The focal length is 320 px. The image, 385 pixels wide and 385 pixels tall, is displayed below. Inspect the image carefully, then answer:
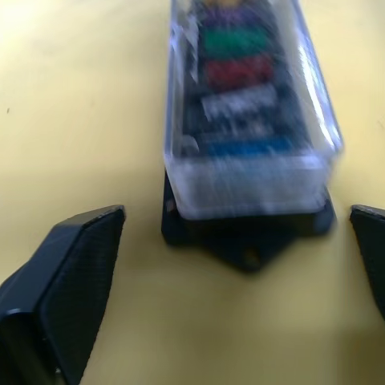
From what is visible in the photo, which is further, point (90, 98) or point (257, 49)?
point (90, 98)

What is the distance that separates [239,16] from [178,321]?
96 millimetres

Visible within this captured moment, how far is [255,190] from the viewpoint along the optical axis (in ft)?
0.248

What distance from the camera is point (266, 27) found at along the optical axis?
0.097 meters

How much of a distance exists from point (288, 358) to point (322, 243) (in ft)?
0.116

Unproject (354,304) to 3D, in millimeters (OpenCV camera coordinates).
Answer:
(45, 31, 84)

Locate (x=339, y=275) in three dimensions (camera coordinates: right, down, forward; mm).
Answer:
(43, 24, 90)

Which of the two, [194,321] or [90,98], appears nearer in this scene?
[194,321]

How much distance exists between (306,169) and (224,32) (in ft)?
0.182

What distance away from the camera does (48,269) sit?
0.207 feet

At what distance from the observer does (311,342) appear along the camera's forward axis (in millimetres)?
80

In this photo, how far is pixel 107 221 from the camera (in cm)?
8.8

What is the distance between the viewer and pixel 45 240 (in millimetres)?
71

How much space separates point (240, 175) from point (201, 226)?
0.82 inches

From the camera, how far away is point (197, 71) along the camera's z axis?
9.0 cm

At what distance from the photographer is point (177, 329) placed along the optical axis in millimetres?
85
